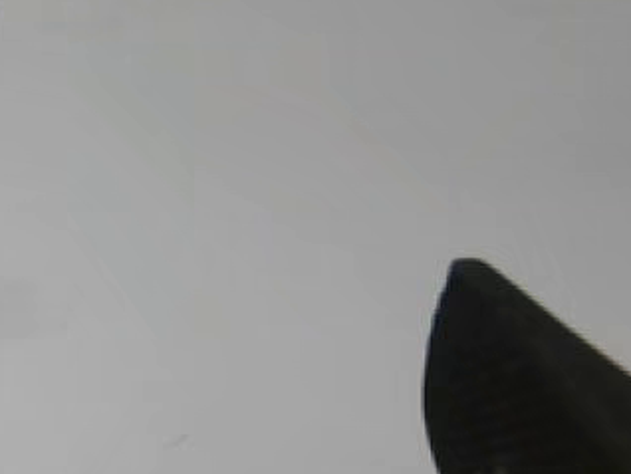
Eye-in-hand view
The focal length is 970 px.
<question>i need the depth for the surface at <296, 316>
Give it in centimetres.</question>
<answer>About 36.1 centimetres.</answer>
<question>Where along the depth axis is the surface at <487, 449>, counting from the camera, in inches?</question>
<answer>About 4.3 inches.</answer>
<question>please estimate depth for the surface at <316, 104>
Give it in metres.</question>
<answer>About 0.416 metres.</answer>
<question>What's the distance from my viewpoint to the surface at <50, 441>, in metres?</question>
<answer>About 0.327 metres.</answer>
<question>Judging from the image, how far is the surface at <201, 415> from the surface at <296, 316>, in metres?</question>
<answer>About 0.051 metres.</answer>
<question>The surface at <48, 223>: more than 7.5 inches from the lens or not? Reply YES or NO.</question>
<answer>YES.</answer>
